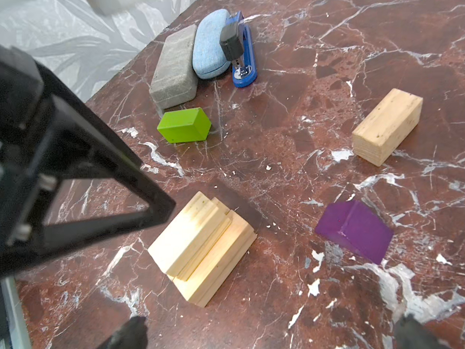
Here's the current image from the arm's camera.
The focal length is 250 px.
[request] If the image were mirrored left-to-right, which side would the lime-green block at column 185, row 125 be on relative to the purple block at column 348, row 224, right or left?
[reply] right
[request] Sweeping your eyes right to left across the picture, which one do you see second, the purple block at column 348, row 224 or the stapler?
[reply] the stapler
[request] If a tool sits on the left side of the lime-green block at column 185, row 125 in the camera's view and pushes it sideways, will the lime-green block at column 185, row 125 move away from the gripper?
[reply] no
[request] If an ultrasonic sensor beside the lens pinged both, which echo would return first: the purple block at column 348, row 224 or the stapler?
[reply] the purple block
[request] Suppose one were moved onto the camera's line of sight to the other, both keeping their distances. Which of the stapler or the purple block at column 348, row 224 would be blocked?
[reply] the stapler
